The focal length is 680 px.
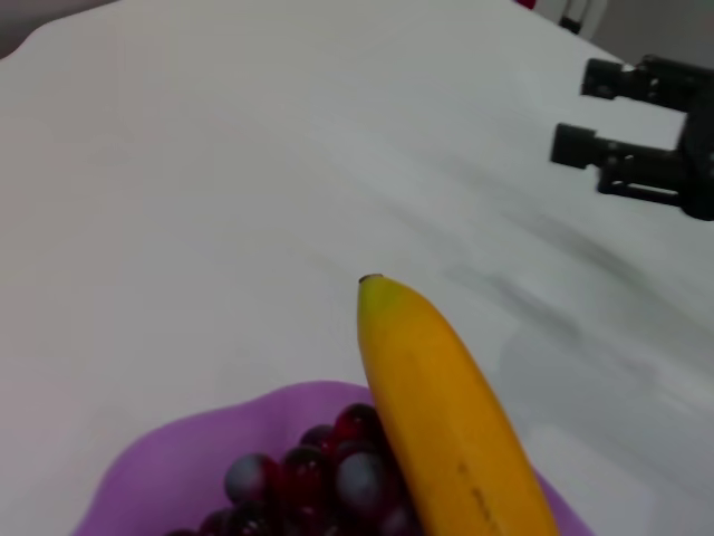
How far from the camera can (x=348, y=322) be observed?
1.186 feet

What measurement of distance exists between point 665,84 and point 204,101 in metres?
0.286

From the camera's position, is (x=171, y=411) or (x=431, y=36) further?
(x=431, y=36)

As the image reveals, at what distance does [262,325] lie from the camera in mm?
350

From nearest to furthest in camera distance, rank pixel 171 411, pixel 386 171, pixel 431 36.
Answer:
pixel 171 411 < pixel 386 171 < pixel 431 36

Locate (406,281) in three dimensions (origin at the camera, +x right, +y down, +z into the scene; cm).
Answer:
(3.3, 0.6, 38.7)

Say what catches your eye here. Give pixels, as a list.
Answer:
- banana (451,430)

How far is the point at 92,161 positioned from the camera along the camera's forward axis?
408 mm

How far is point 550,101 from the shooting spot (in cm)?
54.3

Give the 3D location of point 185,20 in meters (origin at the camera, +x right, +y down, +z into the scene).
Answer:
(-0.126, -0.193, 0.527)

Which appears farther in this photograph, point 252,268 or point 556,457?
point 252,268

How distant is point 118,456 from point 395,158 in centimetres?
26.4

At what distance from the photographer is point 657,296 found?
0.417 m

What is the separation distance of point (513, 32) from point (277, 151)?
0.285m

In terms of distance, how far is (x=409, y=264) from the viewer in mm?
398

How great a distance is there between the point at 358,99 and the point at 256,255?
0.575ft

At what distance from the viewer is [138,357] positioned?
325 mm

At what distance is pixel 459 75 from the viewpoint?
0.545 m
